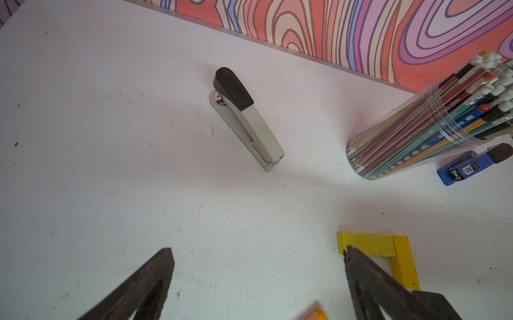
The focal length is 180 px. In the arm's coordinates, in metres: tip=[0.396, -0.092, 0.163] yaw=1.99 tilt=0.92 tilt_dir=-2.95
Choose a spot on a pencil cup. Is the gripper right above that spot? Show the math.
Pencil cup: at (417, 135)
Where the gripper would land: (225, 250)
Offset right in the picture ≈ 0.213 m
Offset up in the picture ≈ 0.119 m
Picture right, in the arm's axes = (cos(yaw), sin(yaw)) = (cos(1.99), sin(1.99)) = (-0.407, 0.913)
Picture up, in the arm's axes = (-sin(yaw), cos(yaw)) = (-0.913, -0.407)
Move = offset right × picture right + offset up × picture up = 0.213 × (-0.407, 0.913) + 0.119 × (-0.913, -0.407) = (-0.195, 0.146) m
Target = tip + move = (0.396, -0.092) + (-0.195, 0.146) = (0.201, 0.054) m
Distance to move = √((-0.195)² + 0.146²) = 0.244 m
Lined up (within 0.02 m)? 0.244 ≥ 0.02, so no
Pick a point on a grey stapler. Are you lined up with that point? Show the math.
Grey stapler: at (232, 102)
Where the gripper would land: (225, 250)
Offset right in the picture ≈ -0.008 m, ignoring height (the point only appears right of the landing spot because of the viewpoint)
Offset up in the picture ≈ 0.169 m
Picture right, in the arm's axes = (cos(yaw), sin(yaw)) = (cos(1.99), sin(1.99)) = (-0.407, 0.913)
Picture up, in the arm's axes = (-sin(yaw), cos(yaw)) = (-0.913, -0.407)
Move = offset right × picture right + offset up × picture up = -0.008 × (-0.407, 0.913) + 0.169 × (-0.913, -0.407) = (-0.151, -0.076) m
Target = tip + move = (0.396, -0.092) + (-0.151, -0.076) = (0.245, -0.168) m
Distance to move = √((-0.151)² + (-0.076)²) = 0.169 m
Lined up (within 0.02 m)? 0.169 ≥ 0.02, so no
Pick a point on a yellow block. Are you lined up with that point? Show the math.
Yellow block: at (401, 262)
Where the gripper would land: (225, 250)
Offset right in the picture ≈ 0.256 m
Offset up in the picture ≈ -0.019 m
Picture right, in the arm's axes = (cos(yaw), sin(yaw)) = (cos(1.99), sin(1.99)) = (-0.407, 0.913)
Picture up, in the arm's axes = (-sin(yaw), cos(yaw)) = (-0.913, -0.407)
Move = offset right × picture right + offset up × picture up = 0.256 × (-0.407, 0.913) + (-0.019) × (-0.913, -0.407) = (-0.087, 0.241) m
Target = tip + move = (0.396, -0.092) + (-0.087, 0.241) = (0.309, 0.149) m
Distance to move = √((-0.087)² + 0.241²) = 0.256 m
Lined up (within 0.02 m)? 0.256 ≥ 0.02, so no
